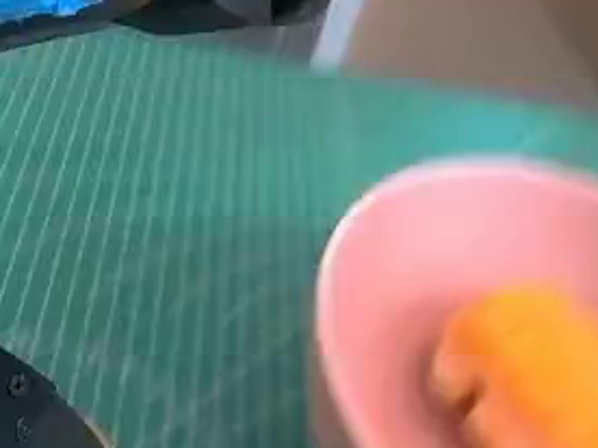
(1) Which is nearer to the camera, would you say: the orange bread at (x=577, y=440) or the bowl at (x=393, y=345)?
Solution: the orange bread
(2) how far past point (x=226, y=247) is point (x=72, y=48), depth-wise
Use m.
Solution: about 0.087 meters
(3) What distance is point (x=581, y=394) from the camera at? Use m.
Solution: about 0.309 meters
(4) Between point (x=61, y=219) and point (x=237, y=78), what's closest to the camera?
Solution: point (x=61, y=219)
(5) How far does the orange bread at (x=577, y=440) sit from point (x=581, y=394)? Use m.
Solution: about 0.017 meters
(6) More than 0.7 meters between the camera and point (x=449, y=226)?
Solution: no
